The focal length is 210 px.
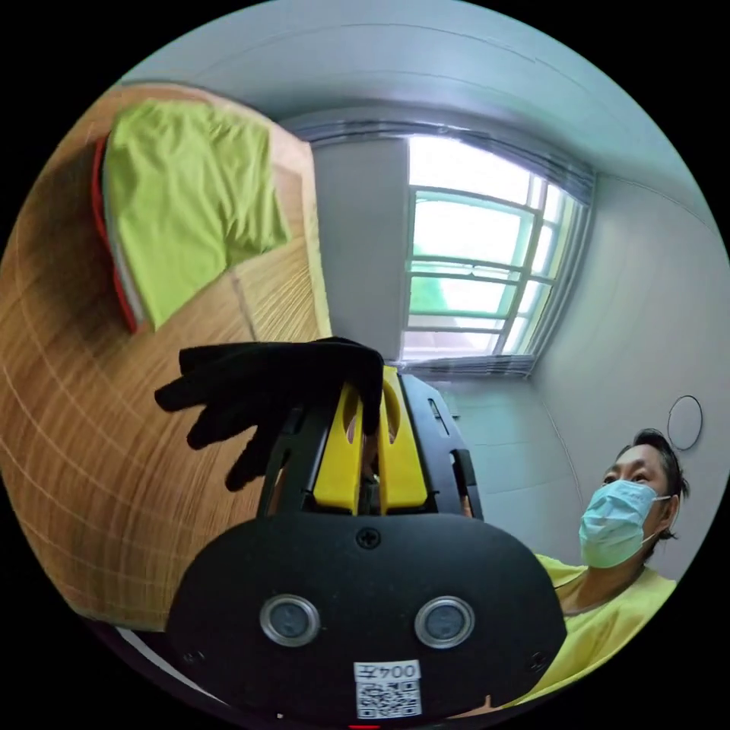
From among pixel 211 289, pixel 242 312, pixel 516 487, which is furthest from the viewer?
pixel 516 487

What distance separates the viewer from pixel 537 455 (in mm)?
2001

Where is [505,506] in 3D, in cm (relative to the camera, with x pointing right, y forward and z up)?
(139.7, 167.6, -136.5)

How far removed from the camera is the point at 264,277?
549 mm

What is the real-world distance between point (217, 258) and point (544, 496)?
303.1 cm

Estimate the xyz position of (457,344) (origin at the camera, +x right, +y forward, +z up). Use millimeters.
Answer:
(1208, 2770, 395)

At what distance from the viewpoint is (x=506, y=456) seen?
2.053 m

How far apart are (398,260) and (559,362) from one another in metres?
2.485

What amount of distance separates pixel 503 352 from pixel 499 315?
638 millimetres

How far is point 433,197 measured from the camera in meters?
1.520

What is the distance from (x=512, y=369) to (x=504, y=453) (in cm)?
135.1

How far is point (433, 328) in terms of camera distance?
2.550 m

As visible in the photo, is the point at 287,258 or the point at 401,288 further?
the point at 401,288

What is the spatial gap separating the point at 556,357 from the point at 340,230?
306.6 cm

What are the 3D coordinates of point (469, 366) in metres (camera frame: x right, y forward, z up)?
(1.380, 2.754, 0.095)

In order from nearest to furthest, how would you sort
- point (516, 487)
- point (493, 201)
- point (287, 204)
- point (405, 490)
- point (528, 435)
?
point (405, 490)
point (287, 204)
point (493, 201)
point (516, 487)
point (528, 435)

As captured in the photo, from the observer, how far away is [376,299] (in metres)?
2.160

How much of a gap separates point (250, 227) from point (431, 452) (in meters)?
0.444

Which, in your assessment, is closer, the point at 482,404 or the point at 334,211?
the point at 334,211

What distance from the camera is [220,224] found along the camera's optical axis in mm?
239

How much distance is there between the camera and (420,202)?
1.565 m

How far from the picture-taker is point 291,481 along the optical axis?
0.064m

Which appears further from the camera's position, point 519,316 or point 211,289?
point 519,316
